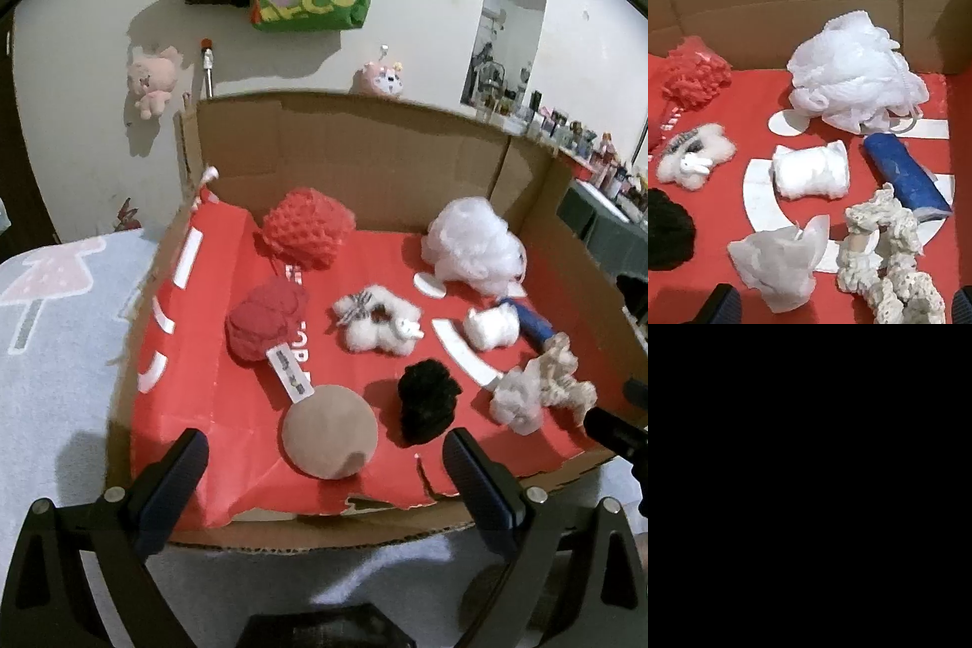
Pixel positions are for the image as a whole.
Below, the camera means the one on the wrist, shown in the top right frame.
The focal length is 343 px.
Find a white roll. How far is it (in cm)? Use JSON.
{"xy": [811, 171], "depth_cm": 19.8}
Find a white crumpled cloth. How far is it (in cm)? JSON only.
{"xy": [784, 263], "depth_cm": 16.0}
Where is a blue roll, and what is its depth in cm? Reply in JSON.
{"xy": [906, 174], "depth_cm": 19.3}
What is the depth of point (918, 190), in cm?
18.5
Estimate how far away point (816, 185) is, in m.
0.199
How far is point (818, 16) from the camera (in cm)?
25.5
